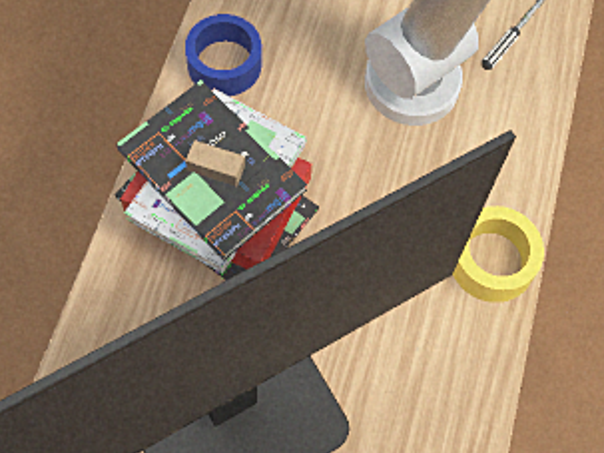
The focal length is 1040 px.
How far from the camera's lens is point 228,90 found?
4.541 ft

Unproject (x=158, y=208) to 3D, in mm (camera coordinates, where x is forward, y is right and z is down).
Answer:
(1252, -172, -23)

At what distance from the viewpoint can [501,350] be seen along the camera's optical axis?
4.184ft

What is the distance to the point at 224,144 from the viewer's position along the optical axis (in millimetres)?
1268

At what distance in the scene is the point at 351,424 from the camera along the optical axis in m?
1.236

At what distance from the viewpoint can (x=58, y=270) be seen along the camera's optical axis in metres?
1.981

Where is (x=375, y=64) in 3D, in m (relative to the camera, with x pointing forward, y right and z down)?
(1.338, 0.096, -0.210)

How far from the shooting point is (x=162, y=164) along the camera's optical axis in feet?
4.117

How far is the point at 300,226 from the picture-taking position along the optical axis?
4.326ft

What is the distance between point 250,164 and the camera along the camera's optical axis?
125.8 cm

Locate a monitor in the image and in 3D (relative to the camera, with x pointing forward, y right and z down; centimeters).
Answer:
(208, 372), at (96.5, -8.5, 13.1)
